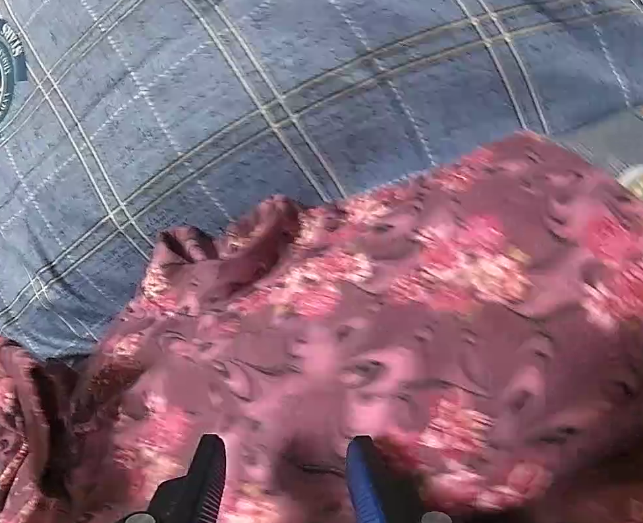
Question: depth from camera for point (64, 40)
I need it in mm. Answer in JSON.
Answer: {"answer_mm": 260}

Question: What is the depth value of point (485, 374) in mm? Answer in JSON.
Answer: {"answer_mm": 112}

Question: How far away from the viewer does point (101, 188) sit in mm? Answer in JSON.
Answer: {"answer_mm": 300}

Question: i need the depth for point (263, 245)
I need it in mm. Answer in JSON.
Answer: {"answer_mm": 248}

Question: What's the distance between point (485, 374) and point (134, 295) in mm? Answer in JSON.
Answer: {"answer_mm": 308}

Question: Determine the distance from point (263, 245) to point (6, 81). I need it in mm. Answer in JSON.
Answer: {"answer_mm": 317}

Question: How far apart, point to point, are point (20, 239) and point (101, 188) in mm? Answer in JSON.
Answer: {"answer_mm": 128}

